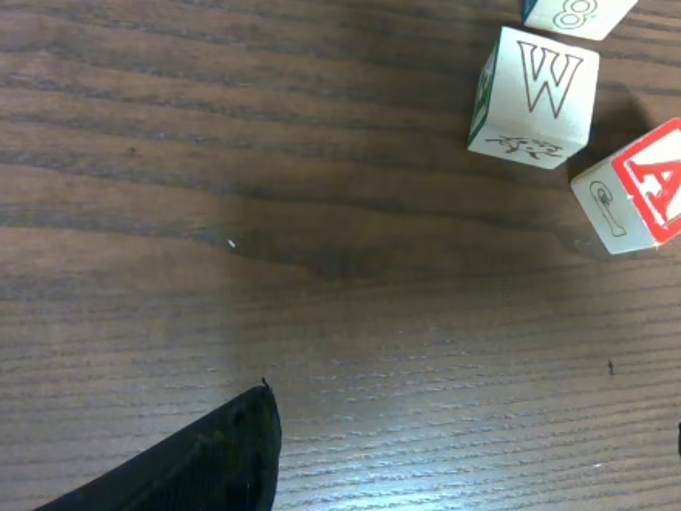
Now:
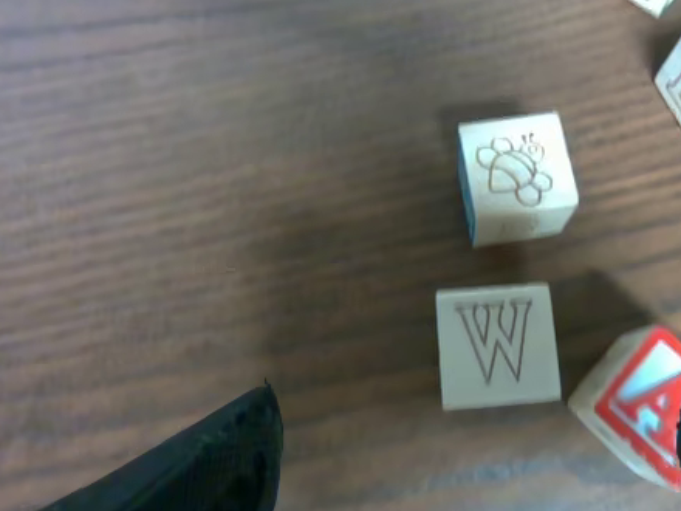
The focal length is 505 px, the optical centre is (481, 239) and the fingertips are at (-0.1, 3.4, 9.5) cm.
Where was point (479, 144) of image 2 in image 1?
out of view
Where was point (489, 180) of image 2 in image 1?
out of view
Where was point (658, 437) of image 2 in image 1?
[656, 200]
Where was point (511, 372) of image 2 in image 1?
[551, 109]
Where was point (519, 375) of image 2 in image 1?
[557, 114]
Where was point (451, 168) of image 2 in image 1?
out of view
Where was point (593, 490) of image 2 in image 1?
[572, 258]
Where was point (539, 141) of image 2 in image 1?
out of view
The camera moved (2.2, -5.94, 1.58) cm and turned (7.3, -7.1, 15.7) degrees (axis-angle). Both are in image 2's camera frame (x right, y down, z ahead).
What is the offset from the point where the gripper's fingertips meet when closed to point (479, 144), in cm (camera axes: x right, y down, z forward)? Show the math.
In image 1: out of view, so can't triangulate
Depth ≈ 14.7 cm
Right of the camera = (x - centre x) * depth / focal length = (479 - 481) * 14.7 / 505 = -0.1 cm
Down from the camera = (y - centre y) * depth / focal length = (144 - 239) * 14.7 / 505 = -2.8 cm
From the fingertips = (right, down, depth) - fingertips = (-0.1, -2.8, 14.7) - (-0.1, 3.4, 9.5) = (0.0, -6.2, 5.2) cm
Between the fingers? no
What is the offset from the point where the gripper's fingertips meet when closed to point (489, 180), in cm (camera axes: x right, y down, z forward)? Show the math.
In image 1: out of view, so can't triangulate
Depth ≈ 14.4 cm
Right of the camera = (x - centre x) * depth / focal length = (489 - 481) * 14.4 / 505 = 0.2 cm
Down from the camera = (y - centre y) * depth / focal length = (180 - 239) * 14.4 / 505 = -1.7 cm
From the fingertips = (right, down, depth) - fingertips = (0.2, -1.7, 14.4) - (-0.1, 3.4, 9.5) = (0.3, -5.1, 4.9) cm
Between the fingers? no
